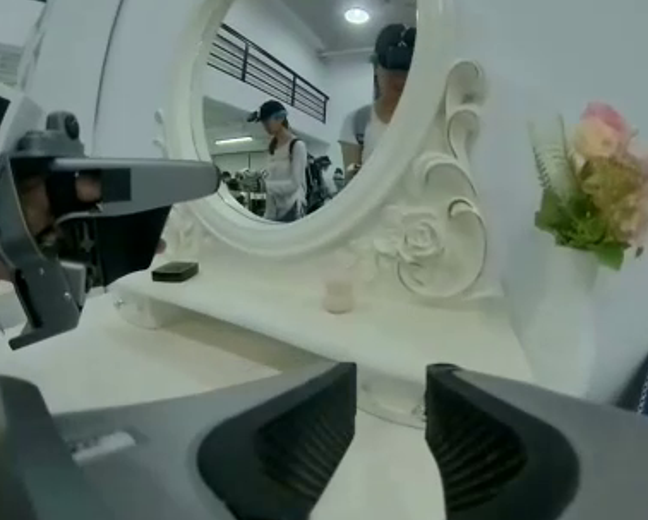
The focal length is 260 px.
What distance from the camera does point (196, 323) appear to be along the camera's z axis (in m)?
0.474

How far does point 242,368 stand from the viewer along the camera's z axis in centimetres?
37.1

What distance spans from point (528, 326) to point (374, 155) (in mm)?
291

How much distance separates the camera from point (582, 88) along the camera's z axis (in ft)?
0.579

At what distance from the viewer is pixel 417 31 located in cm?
25.1

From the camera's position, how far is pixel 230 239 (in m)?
0.450

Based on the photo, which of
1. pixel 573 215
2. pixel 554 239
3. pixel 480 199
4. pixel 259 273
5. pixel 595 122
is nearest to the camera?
pixel 595 122

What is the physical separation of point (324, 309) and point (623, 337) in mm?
387

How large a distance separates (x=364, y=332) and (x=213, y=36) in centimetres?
63.5

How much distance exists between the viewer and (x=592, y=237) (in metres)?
0.148

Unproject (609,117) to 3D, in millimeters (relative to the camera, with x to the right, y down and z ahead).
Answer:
(221, -112, 107)

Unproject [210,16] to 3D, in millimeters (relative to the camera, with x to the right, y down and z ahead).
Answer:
(-274, -493, 412)

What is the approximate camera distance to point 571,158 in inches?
5.59

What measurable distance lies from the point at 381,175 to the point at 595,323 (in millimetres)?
313

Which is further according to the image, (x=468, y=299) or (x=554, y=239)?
(x=468, y=299)

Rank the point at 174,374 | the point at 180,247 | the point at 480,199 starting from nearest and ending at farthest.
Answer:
the point at 480,199 → the point at 174,374 → the point at 180,247

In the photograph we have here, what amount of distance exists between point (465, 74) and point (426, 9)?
11.8cm

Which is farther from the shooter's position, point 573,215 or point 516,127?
point 516,127

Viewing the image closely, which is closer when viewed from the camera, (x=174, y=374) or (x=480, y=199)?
(x=480, y=199)

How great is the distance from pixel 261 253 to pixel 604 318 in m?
0.482

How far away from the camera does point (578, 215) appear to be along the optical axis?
15.6 cm

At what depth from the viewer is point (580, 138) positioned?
0.126 m

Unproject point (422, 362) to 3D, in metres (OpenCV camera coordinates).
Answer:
(0.088, 0.098, 0.223)
